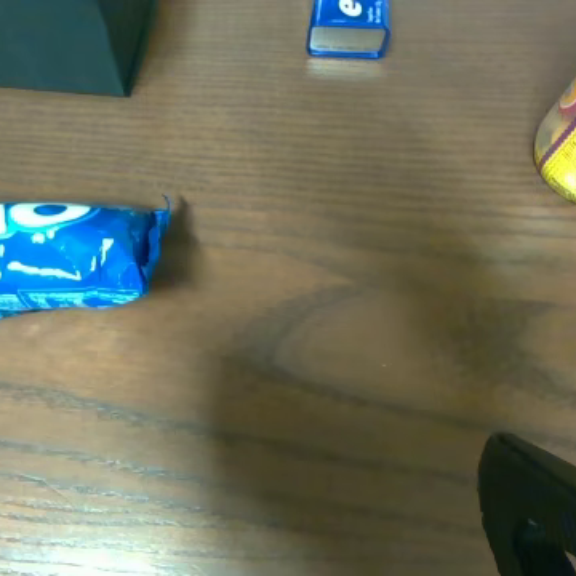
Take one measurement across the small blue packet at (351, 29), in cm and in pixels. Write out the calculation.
True size: about 3.8 cm
Opposite edges: (309, 29), (389, 29)
Size in the image = 389 - 309 = 80 px
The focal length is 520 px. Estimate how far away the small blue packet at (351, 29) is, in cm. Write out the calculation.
Distance = focal length * true size / size in the image = 520 * 3.8 / 80 = 24.7 cm
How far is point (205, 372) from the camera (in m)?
0.21
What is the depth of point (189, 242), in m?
0.23
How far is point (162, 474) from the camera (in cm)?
19.4
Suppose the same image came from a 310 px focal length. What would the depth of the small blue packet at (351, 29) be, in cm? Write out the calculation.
Distance = focal length * true size / size in the image = 310 * 3.8 / 80 = 14.7 cm
